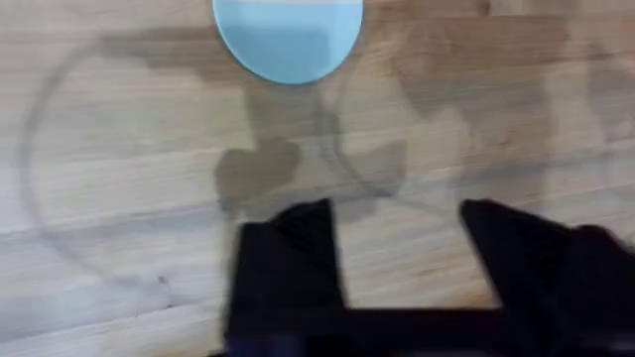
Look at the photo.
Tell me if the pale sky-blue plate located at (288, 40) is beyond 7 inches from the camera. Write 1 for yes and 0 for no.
1

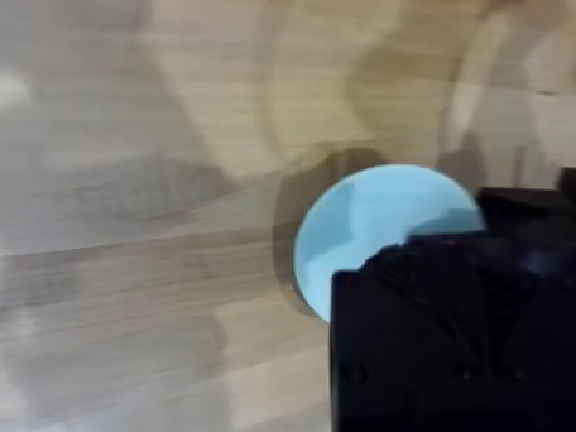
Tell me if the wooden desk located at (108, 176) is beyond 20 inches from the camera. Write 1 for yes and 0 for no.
0

